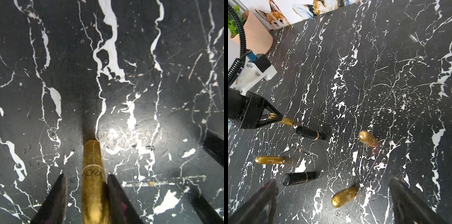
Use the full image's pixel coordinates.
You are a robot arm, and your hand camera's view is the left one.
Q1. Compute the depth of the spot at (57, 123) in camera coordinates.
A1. about 0.120 metres

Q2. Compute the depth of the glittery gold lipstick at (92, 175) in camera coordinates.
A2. about 0.093 metres

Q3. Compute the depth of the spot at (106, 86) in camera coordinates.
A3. about 0.115 metres

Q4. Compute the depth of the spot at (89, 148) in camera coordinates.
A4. about 0.120 metres

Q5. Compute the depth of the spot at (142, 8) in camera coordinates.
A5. about 0.099 metres

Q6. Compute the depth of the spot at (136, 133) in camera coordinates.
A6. about 0.138 metres

